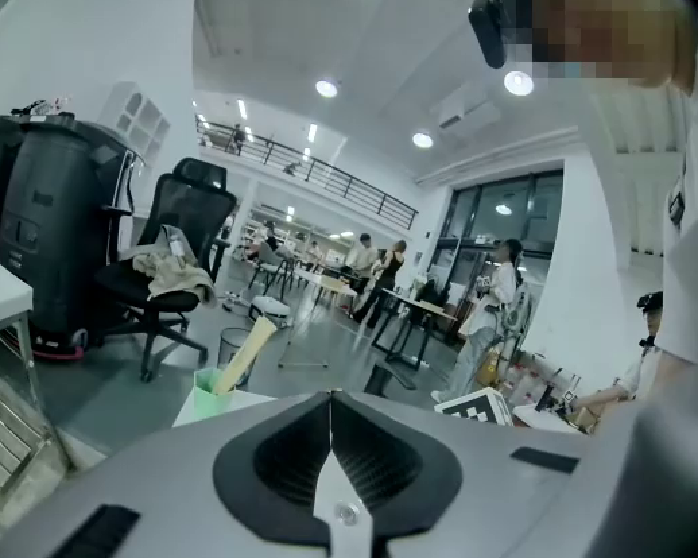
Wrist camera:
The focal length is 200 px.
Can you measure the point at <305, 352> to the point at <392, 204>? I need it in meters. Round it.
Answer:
6.3 m
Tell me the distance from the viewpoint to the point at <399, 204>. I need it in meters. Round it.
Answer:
6.8 m
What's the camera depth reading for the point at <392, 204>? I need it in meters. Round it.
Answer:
6.7 m
